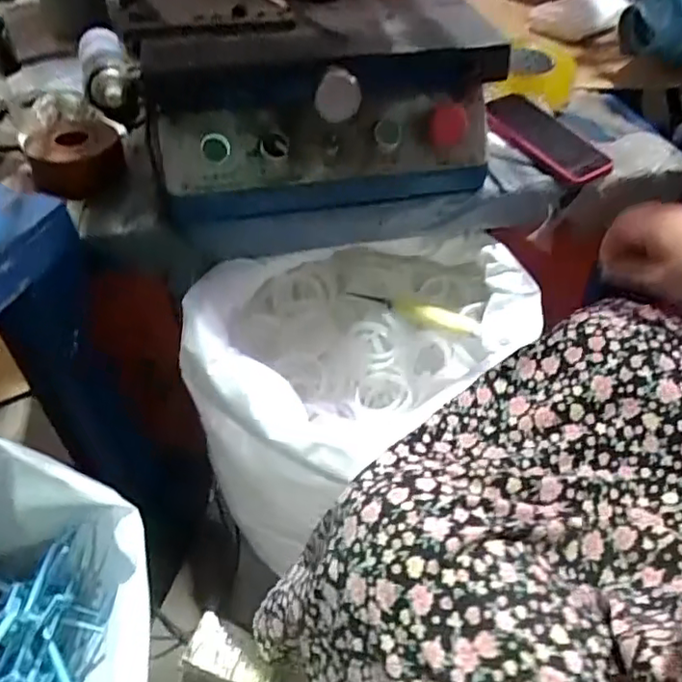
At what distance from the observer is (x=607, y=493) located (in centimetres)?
46.0

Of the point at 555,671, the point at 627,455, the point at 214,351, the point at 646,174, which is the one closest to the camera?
the point at 555,671

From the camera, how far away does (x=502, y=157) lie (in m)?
0.711

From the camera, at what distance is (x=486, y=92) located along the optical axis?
27.43 inches

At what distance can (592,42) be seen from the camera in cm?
92.4

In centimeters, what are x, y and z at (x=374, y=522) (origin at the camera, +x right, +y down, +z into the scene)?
(2.1, 11.6, 39.0)

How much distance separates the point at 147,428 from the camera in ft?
2.594

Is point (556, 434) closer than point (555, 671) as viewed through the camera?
No

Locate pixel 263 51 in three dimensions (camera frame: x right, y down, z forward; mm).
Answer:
(-76, -284, 597)

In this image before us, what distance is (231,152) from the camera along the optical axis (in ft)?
2.021

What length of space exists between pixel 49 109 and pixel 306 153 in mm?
355

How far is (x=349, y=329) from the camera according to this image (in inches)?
28.33

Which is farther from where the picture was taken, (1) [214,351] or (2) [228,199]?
(2) [228,199]

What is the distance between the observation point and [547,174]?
2.294ft

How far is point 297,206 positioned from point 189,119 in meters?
0.138

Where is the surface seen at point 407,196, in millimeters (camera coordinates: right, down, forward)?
(74, -160, 675)

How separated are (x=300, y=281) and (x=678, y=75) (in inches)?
22.43

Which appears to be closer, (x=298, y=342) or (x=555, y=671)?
(x=555, y=671)

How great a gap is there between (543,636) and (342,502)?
15.2cm

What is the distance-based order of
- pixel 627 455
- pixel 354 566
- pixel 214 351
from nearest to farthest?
1. pixel 354 566
2. pixel 627 455
3. pixel 214 351

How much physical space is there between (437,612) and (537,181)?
1.690 feet

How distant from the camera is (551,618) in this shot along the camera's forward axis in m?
0.345

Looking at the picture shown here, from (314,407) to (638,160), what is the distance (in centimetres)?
47.8
